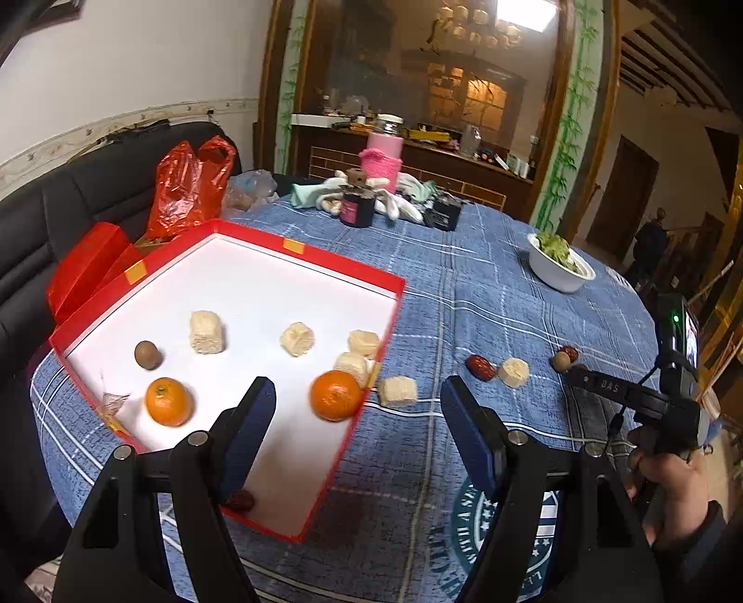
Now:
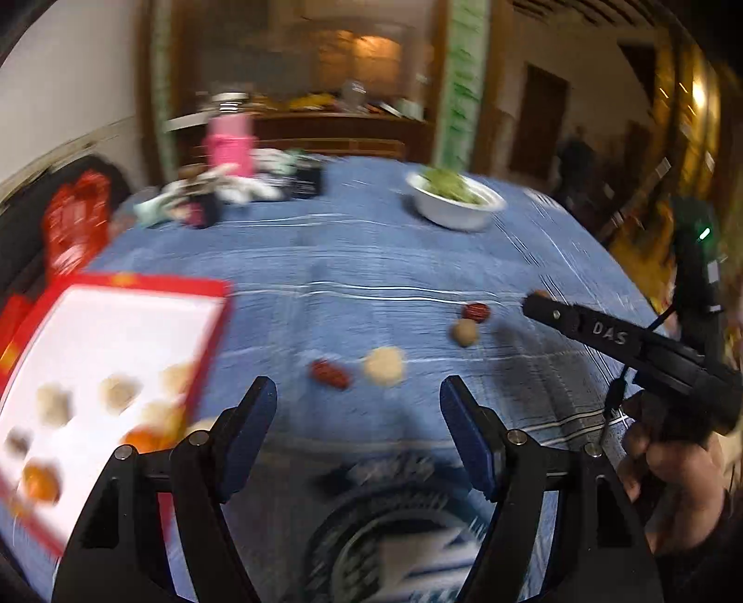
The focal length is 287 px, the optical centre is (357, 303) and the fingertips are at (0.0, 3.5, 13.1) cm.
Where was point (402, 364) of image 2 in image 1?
[525, 373]
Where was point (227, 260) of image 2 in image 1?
[387, 261]
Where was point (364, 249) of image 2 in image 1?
[494, 285]
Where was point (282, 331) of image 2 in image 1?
[441, 329]
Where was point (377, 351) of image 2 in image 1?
[509, 360]
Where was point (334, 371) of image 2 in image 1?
[485, 366]
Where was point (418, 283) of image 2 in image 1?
[530, 322]
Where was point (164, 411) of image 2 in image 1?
[364, 363]
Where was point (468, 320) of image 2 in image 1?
[565, 356]
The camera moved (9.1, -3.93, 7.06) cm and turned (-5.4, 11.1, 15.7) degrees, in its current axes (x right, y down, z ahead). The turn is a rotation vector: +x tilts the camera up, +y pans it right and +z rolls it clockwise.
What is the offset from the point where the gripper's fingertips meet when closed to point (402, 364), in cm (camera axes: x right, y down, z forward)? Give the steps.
Same point in image 1: (525, 373)
Lens distortion: too large to triangulate
Depth by eye ≈ 19.3 cm
Right of the camera = (x - centre x) · depth / focal length = (402 - 357) · 19.3 / 287 = 3.0 cm
Down from the camera = (y - centre y) · depth / focal length = (364 - 303) · 19.3 / 287 = 4.1 cm
Offset = (right, down, depth) - fingertips = (3.0, 4.1, 19.3) - (0.0, 3.5, 13.1) = (3.0, 0.6, 6.2) cm
Would closing now pinch that exact spot? no
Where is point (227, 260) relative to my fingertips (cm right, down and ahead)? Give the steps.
Same point in image 1: (387, 261)
Lens distortion: too large to triangulate
Depth by eye ≈ 29.6 cm
Right of the camera ≈ -14.6 cm
Down from the camera ≈ -4.9 cm
Offset = (right, down, depth) - fingertips = (-14.6, -4.9, 29.6) - (0.0, 3.5, 13.1) = (-14.6, -8.4, 16.5) cm
Would closing now pinch that exact spot? no
